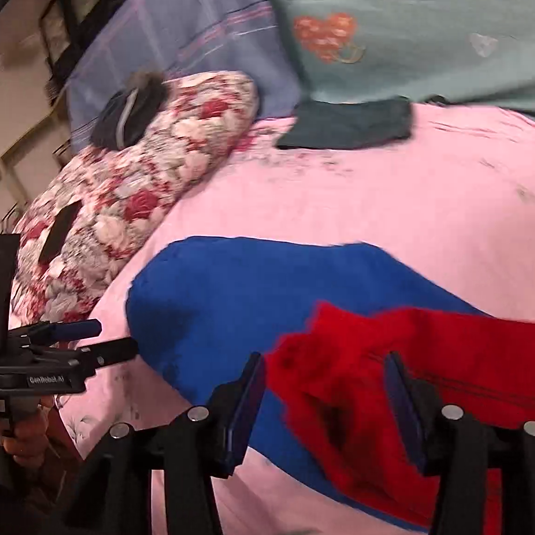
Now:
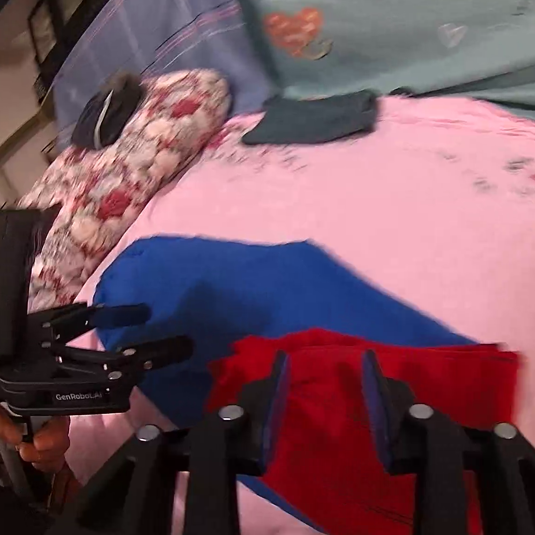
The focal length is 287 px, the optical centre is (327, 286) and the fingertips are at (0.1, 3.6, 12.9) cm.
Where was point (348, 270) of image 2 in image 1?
[410, 272]
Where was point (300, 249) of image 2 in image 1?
[358, 250]
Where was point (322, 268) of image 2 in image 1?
[383, 269]
